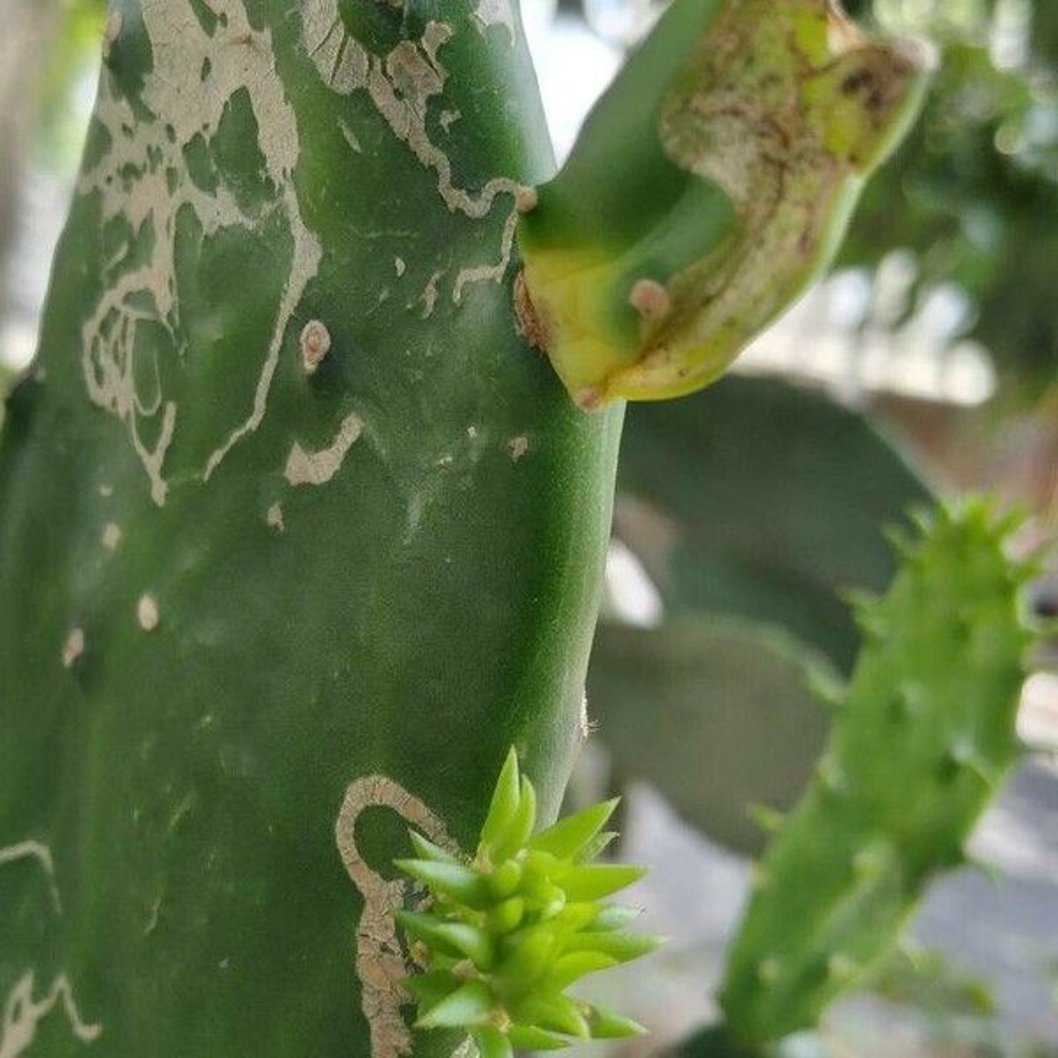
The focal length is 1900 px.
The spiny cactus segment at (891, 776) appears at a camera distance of three hundred fifty-six millimetres.
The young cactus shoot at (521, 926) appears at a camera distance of one hundred ninety-nine millimetres.
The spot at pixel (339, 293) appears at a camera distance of two hundred twenty millimetres.
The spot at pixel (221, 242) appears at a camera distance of two hundred thirty-three millimetres.
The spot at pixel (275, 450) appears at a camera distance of two hundred twenty-four millimetres.
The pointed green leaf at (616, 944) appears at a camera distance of two hundred two millimetres.
